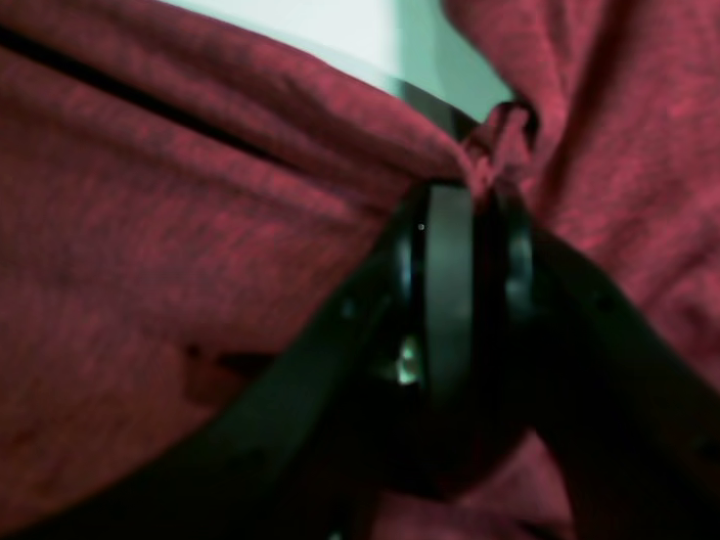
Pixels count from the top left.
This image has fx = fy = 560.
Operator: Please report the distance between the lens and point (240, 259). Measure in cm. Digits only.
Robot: 13.2
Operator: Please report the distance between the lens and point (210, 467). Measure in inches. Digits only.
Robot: 2.4
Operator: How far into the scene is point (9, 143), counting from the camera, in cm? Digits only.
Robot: 13.8
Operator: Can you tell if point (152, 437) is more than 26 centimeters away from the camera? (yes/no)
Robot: no
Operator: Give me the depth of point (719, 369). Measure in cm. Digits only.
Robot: 11.8
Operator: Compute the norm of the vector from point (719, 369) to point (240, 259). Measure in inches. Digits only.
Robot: 4.4
